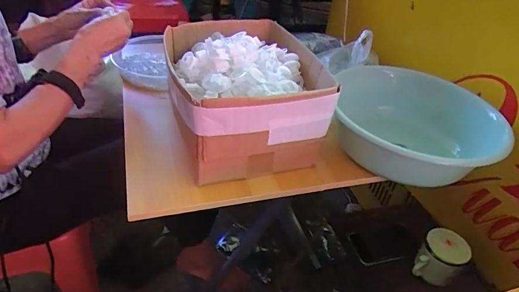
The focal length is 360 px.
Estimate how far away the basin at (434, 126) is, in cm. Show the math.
Endpoints: (335, 107), (511, 151)
Physical span ≈ 32.4 cm
Apparent span = √((511 - 335)² + (151 - 107)²) = 181 px
Depth = focal length × physical span / apparent span = 360 × 32.4 / 181 = 64.4 cm
